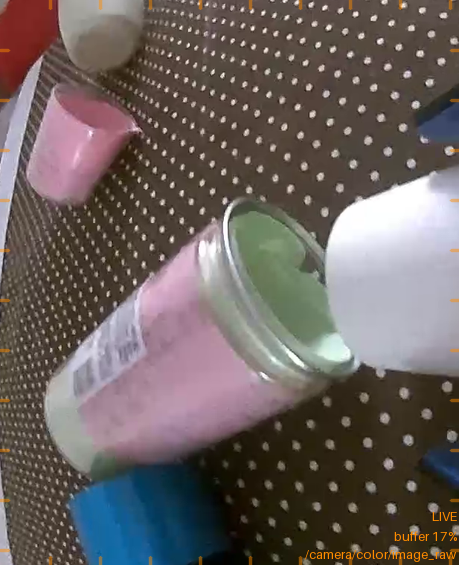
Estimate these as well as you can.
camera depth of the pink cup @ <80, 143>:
11.0 in
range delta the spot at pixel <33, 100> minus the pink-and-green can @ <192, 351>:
15.6 in
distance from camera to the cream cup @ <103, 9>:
11.8 in
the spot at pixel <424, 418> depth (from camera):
5.7 in
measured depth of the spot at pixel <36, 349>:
14.6 in
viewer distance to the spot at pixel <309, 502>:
6.6 in
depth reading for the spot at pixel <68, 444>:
7.3 in
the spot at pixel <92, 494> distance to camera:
6.6 in
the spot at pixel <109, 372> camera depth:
6.3 in
